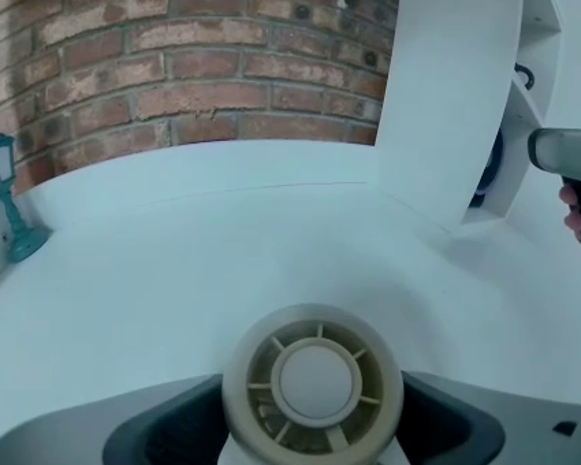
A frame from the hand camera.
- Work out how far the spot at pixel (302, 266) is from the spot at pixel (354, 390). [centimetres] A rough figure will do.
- Looks like 14 cm.
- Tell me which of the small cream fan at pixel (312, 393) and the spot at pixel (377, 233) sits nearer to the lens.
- Looks like the small cream fan at pixel (312, 393).
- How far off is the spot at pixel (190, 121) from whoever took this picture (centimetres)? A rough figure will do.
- The spot at pixel (190, 121) sits about 36 cm away.
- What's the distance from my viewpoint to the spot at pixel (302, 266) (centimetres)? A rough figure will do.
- 21 cm, roughly.
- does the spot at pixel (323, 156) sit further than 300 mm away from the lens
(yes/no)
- Yes
